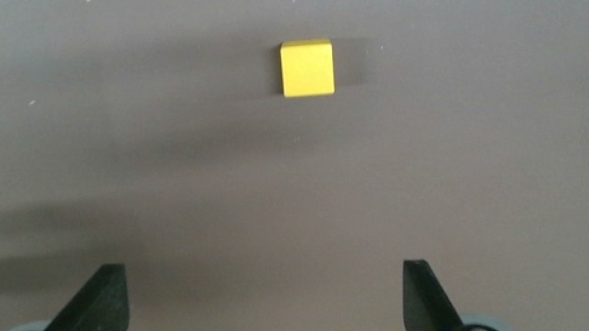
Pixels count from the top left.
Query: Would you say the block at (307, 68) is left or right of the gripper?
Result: Right.
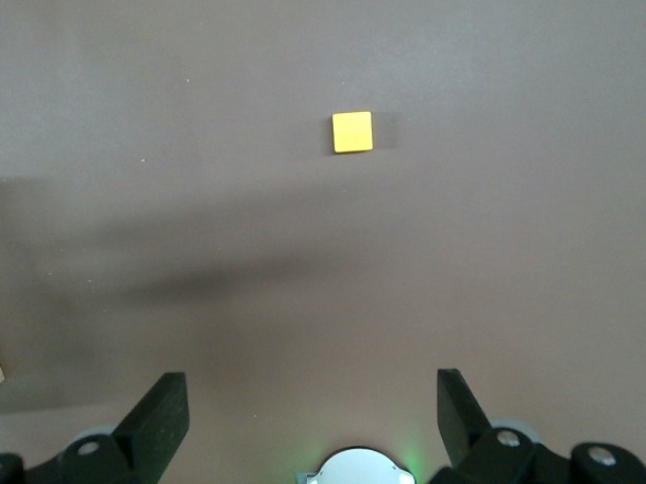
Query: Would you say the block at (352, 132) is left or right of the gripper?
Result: Right.
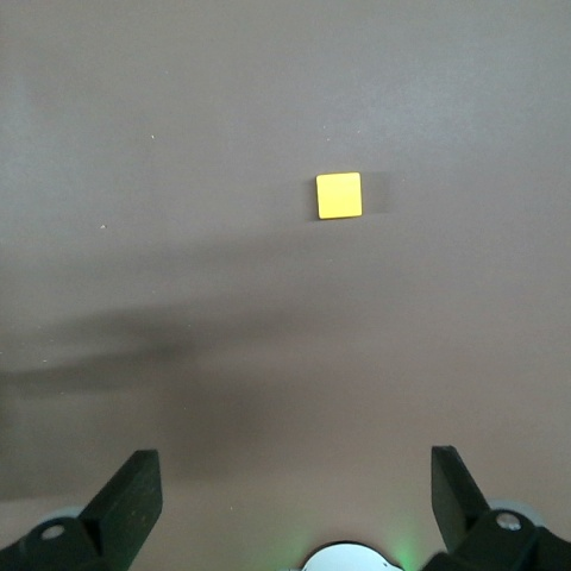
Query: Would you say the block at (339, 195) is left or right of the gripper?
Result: Right.
